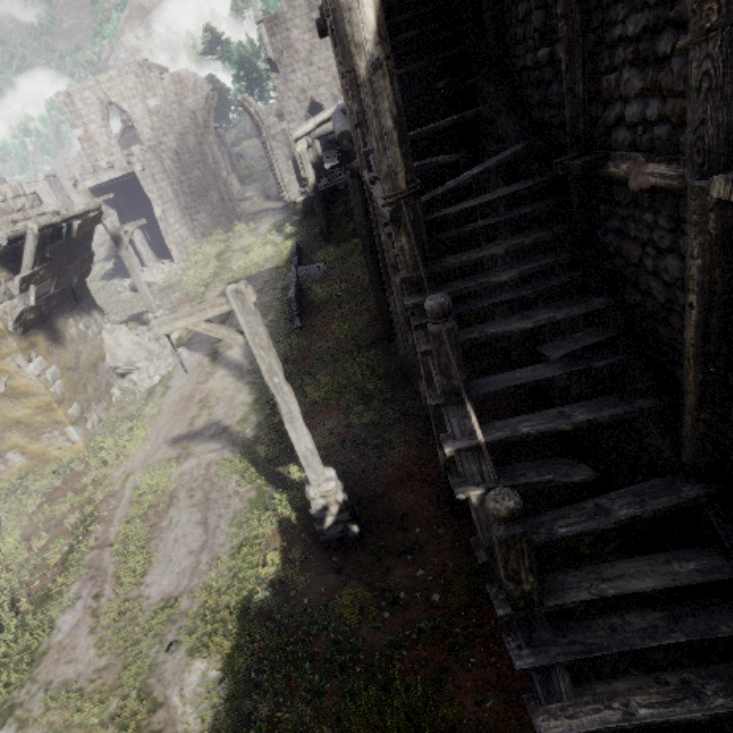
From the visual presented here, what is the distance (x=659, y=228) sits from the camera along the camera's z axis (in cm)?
495

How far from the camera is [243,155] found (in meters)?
62.1

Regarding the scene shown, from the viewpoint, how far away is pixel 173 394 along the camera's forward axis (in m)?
16.0

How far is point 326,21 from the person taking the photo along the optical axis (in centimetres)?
960

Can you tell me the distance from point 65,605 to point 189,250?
27.2 m

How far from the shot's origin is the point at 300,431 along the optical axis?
7997 mm

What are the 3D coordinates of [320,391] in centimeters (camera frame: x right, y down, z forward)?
(-131, 74, 1381)

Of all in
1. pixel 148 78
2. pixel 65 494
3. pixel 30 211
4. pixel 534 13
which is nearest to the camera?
pixel 534 13

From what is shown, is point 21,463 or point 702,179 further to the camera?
point 21,463

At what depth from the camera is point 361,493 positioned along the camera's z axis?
387 inches

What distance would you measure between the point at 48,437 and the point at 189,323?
1041cm

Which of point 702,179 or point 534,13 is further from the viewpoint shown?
point 534,13

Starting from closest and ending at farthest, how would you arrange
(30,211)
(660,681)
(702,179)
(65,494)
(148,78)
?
(702,179) < (660,681) < (65,494) < (30,211) < (148,78)

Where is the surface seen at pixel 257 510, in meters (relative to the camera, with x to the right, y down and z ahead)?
(-2.29, 3.02, 10.17)

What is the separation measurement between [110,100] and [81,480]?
92.9 ft

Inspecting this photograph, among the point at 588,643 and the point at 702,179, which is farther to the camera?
the point at 588,643

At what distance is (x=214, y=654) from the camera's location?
7.38 m

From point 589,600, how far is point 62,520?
486 inches

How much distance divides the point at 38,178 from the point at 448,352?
41030mm

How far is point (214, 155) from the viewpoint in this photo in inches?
1337

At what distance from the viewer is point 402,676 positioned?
6476mm

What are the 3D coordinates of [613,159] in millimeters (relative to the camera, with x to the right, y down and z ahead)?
(2414, -2025, 5414)

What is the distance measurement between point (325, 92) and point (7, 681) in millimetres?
34163
